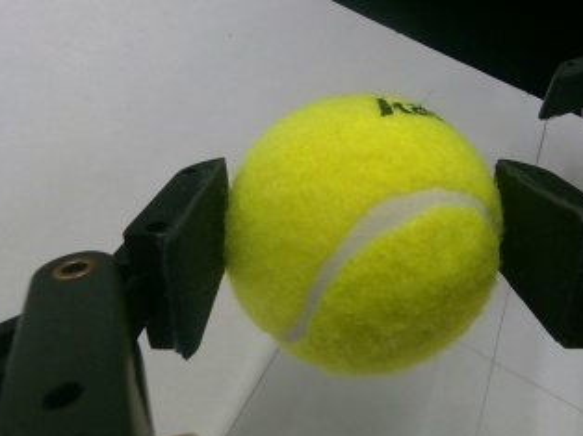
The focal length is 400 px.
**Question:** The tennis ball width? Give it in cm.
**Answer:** 5.4

